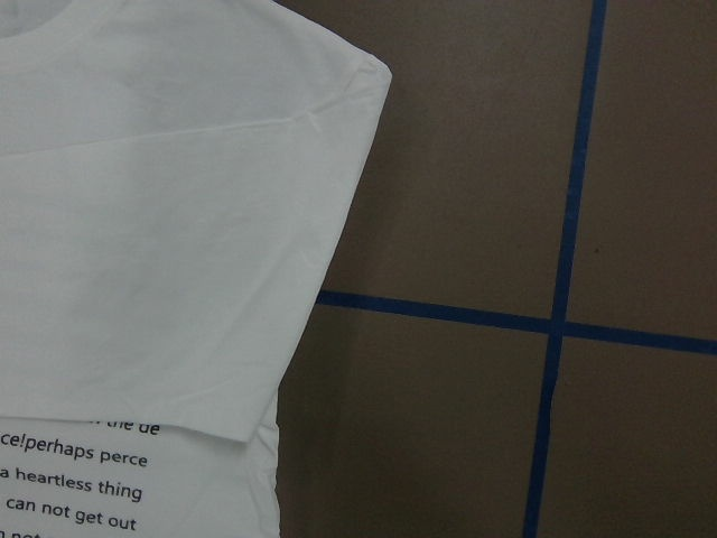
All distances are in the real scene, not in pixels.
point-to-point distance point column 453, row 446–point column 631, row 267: 0.176 m
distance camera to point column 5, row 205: 0.345 m
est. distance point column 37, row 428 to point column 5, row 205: 0.150 m
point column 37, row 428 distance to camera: 0.340 m
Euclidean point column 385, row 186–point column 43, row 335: 0.250 m
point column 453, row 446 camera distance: 0.355 m
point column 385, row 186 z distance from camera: 0.358 m
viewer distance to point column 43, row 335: 0.343 m
